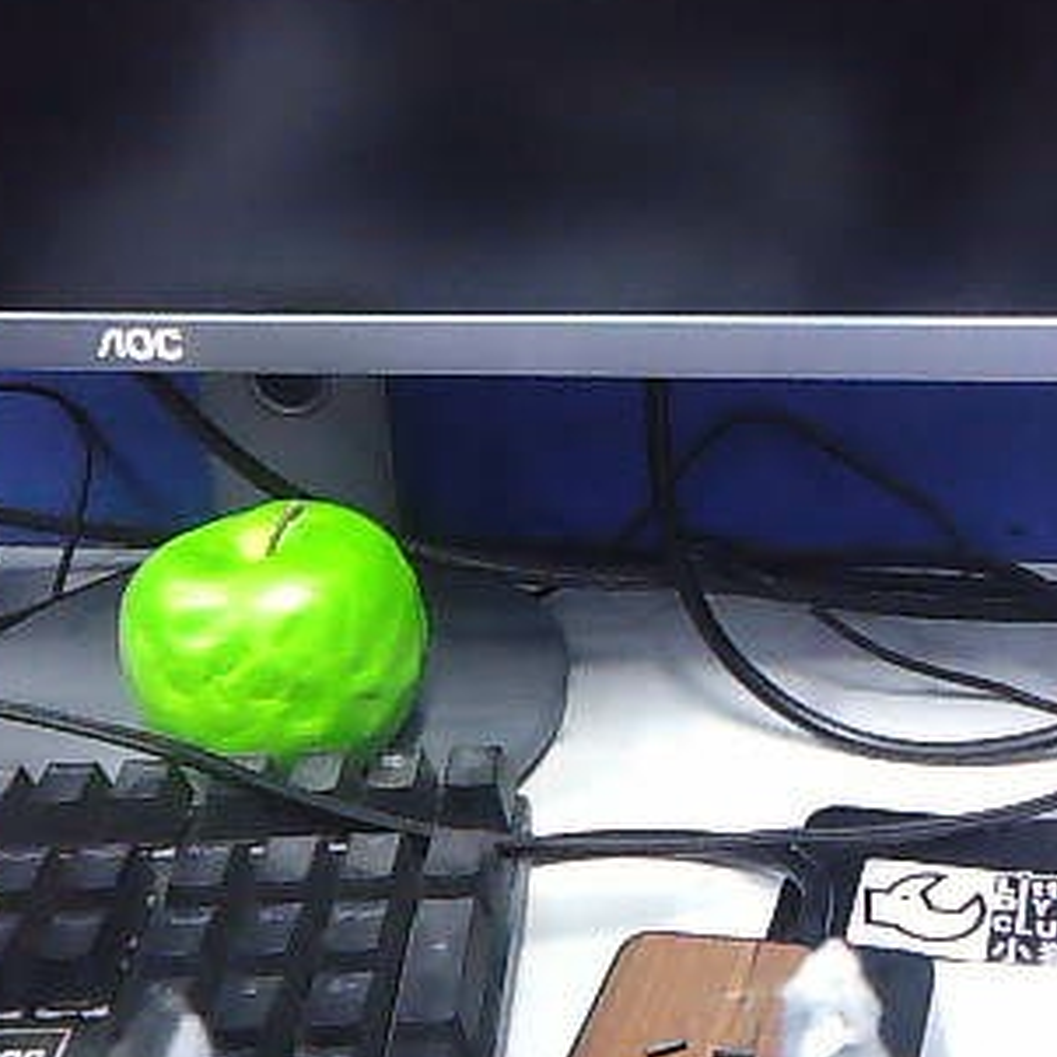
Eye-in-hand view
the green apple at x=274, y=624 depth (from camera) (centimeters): 40.9
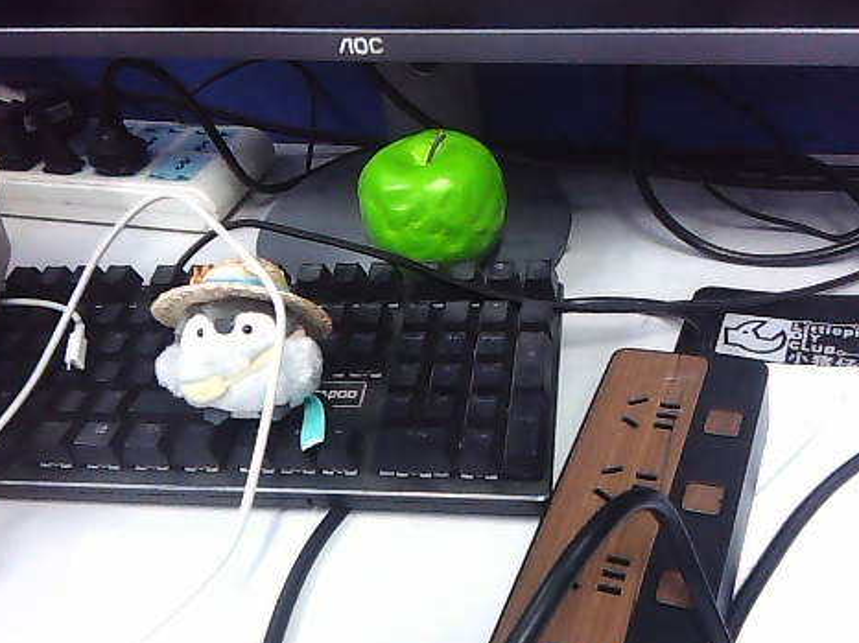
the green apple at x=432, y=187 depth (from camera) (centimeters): 43.2
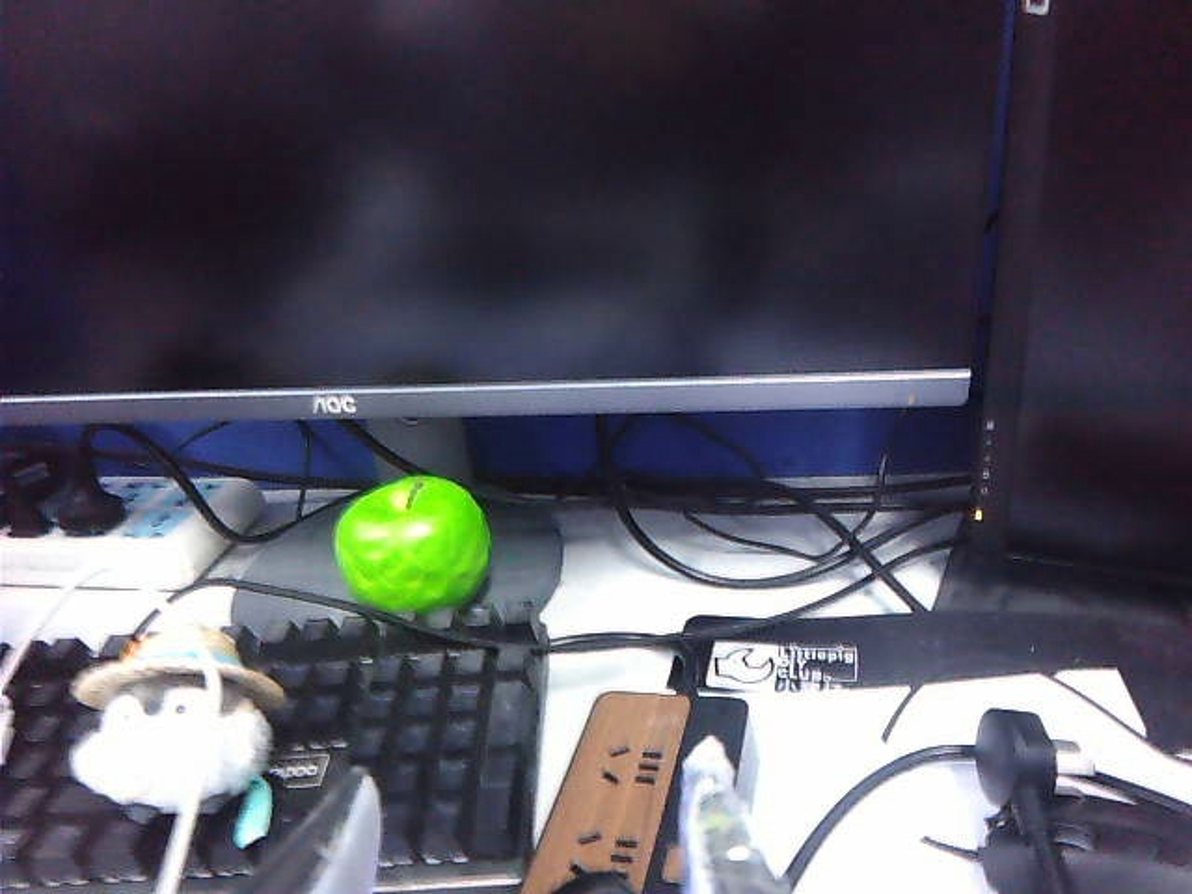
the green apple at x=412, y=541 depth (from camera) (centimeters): 43.1
